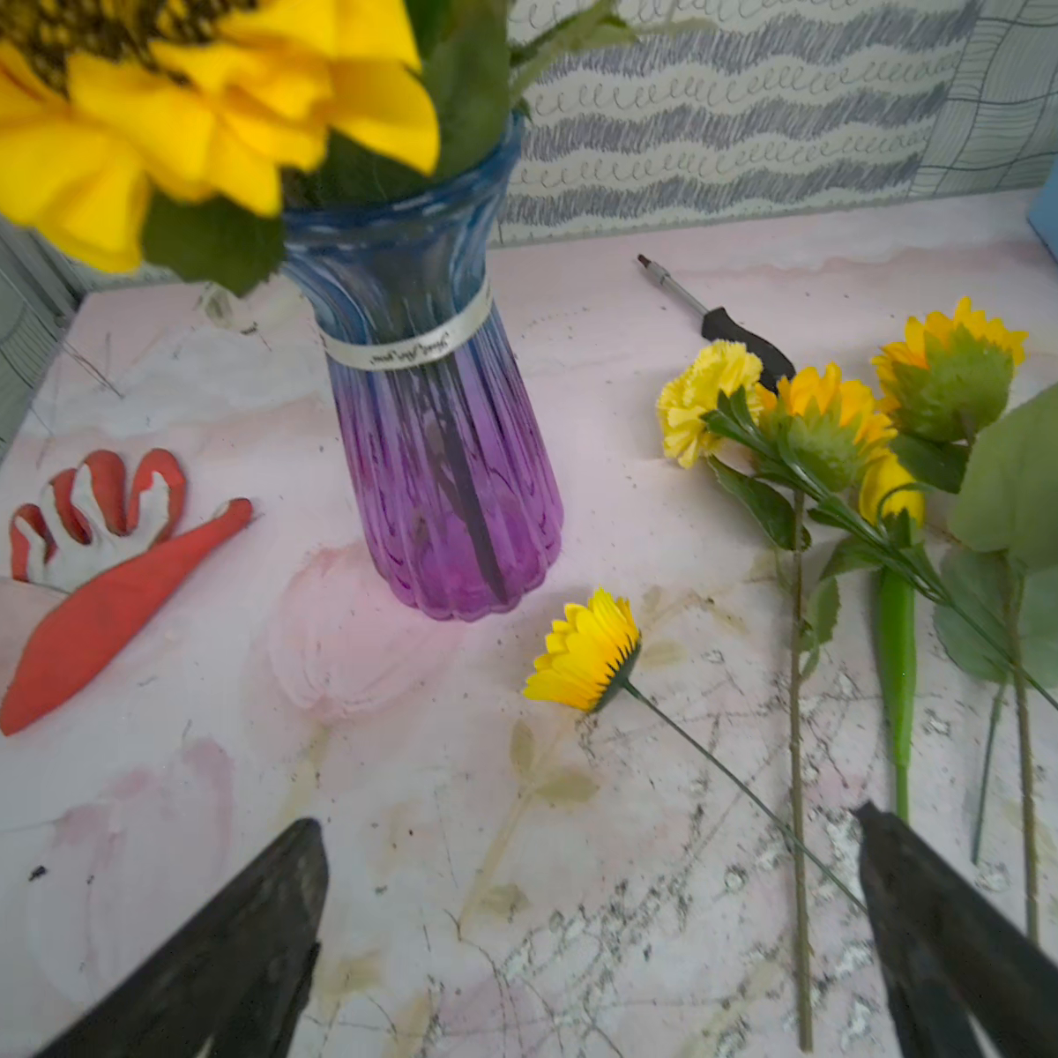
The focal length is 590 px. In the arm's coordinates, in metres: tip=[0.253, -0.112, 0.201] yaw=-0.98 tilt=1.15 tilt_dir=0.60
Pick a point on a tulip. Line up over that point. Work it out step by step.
Tulip: pixel (890, 486)
Going straight down, the gripper lands at: (599, 956)
Error right in the picture: about 0.166 m
Error up in the picture: about 0.201 m
Picture right, in the arm's axes = (cos(yaw), sin(yaw)) = (cos(-0.98), sin(-0.98)) = (0.557, -0.830)
Picture up, in the arm's axes = (-sin(yaw), cos(yaw)) = (0.830, 0.557)
Move = error right * picture right + error up * picture up = 0.166 * (0.557, -0.830) + 0.201 * (0.830, 0.557) = (0.259, -0.026) m
Target = tip + move = (0.253, -0.112) + (0.259, -0.026) = (0.512, -0.138) m
Length of the move = sqrt(0.259^2 + (-0.026)^2) = 0.260 m
Lined up before moving (within 0.02 m)? 0.260 >= 0.02, so no
